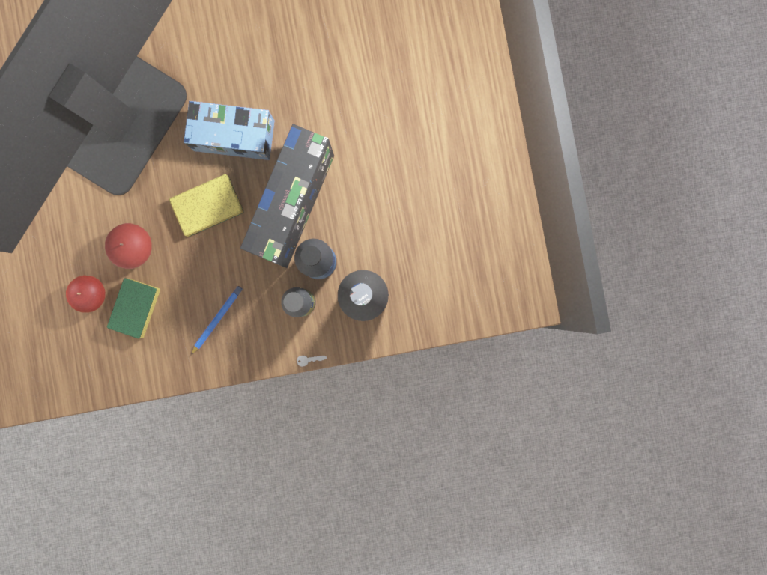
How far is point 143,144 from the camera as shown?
5.009 ft

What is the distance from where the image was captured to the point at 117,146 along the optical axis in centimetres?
152.7

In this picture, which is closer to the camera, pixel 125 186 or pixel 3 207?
pixel 3 207

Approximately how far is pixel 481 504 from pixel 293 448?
48.7cm

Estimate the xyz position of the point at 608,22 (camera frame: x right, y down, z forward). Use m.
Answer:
(0.566, -0.665, 2.284)

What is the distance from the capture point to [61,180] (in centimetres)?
153.6

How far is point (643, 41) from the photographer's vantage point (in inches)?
89.87

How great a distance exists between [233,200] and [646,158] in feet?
3.946

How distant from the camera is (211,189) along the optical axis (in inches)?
59.39

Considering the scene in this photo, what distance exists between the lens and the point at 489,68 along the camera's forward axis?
5.051 ft

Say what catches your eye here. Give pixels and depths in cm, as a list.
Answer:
- sponge (206, 205): 150.8 cm

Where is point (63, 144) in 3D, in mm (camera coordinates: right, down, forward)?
(-491, -219, 1394)

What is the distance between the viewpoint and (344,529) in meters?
2.254

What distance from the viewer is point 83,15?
48.00 inches

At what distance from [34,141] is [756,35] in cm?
179.0

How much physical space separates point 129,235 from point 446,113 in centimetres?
56.1
